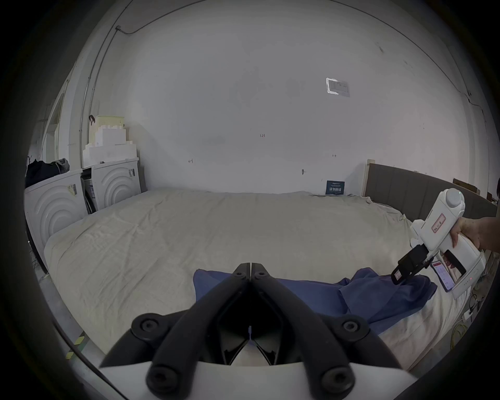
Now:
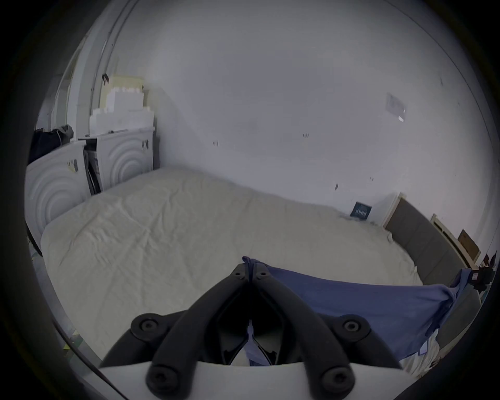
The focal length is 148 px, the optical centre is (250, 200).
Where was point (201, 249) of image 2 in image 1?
[178, 229]
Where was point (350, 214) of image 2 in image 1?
[325, 193]
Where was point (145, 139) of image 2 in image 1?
[131, 168]
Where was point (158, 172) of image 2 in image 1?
[145, 193]
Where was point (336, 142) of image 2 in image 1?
[289, 133]
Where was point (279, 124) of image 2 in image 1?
[238, 132]
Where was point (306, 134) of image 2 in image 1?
[262, 134]
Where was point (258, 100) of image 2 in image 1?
[217, 116]
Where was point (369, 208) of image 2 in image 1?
[342, 183]
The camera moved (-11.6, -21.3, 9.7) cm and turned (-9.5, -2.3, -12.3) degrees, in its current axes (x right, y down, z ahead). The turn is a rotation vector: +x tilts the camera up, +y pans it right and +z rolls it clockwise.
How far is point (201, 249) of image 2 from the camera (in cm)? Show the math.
Match in image 1: (178, 229)
Lens distortion: too large to triangulate
Estimated depth ~ 49.1 cm
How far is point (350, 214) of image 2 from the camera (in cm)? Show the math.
Match in image 1: (325, 193)
Lens distortion: too large to triangulate
Estimated depth ~ 103.1 cm
